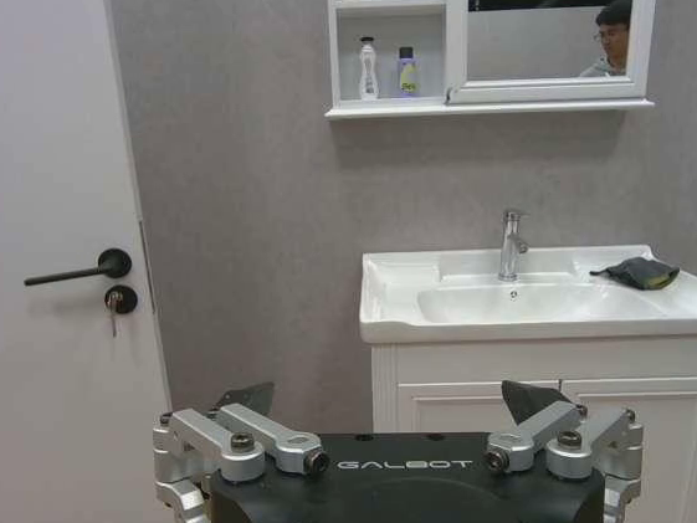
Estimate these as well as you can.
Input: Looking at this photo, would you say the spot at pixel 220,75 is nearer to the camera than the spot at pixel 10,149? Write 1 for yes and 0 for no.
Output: 0
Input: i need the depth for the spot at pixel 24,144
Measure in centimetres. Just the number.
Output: 79
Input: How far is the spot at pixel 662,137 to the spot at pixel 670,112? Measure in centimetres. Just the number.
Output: 6
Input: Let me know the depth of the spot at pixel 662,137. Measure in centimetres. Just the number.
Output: 128
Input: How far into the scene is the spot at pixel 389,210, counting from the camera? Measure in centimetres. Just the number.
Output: 135
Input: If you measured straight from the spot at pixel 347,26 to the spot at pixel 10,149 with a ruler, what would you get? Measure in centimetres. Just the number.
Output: 82
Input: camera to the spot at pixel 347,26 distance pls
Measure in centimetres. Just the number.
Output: 125
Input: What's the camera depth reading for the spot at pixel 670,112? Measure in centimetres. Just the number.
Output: 126
